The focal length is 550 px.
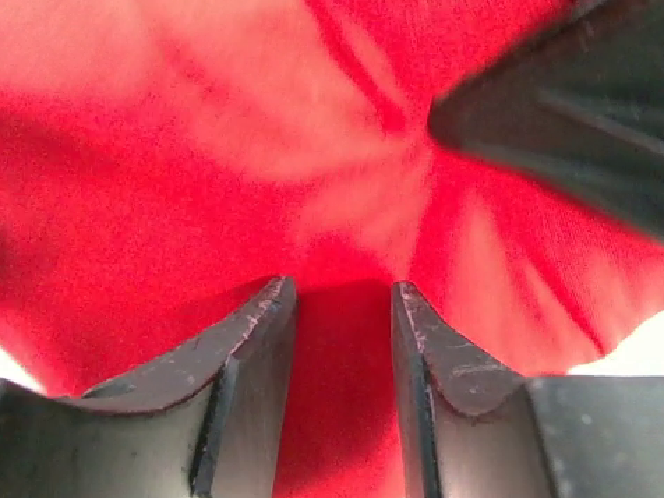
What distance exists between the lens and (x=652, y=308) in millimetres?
160

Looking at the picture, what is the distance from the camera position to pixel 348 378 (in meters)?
0.152

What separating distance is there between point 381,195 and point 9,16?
0.099 meters

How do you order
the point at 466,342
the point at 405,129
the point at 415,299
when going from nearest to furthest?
the point at 466,342, the point at 415,299, the point at 405,129

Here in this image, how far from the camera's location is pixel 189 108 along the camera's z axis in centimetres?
13.4

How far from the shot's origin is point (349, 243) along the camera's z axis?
150 mm

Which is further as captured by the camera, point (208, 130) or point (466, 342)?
point (208, 130)

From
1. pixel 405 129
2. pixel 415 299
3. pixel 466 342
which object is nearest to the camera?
pixel 466 342

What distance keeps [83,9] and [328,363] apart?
4.21 inches

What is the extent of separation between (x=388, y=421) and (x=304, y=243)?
55 mm

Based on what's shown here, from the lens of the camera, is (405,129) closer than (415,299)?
No

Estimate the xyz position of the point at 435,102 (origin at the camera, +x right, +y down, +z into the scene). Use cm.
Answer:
(2.8, -3.9, 14.5)

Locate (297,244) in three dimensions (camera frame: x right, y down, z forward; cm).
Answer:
(-0.9, -0.1, 14.7)

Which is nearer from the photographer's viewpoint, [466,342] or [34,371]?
[466,342]

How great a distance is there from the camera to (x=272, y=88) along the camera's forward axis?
13.9cm

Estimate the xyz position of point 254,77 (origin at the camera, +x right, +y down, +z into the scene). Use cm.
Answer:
(-1.9, -4.3, 13.7)

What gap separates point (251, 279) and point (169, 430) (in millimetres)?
84

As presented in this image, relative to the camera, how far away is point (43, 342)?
0.440 ft

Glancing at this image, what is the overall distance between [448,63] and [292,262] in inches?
2.67

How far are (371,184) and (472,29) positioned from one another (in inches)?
1.91

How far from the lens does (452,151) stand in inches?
5.83

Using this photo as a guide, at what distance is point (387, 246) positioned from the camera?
0.499ft

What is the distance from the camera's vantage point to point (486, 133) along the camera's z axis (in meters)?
0.139
